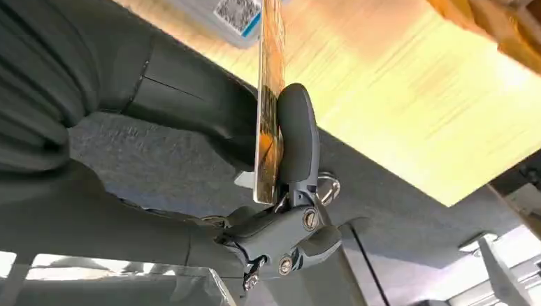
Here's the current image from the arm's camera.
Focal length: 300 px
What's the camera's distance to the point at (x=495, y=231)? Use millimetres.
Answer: around 3015 mm
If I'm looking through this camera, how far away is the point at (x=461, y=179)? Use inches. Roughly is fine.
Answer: around 18 in
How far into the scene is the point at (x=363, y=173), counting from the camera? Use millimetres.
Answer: around 1695 mm
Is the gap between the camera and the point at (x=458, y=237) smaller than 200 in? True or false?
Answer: true
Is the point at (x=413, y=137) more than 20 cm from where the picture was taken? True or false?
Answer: true
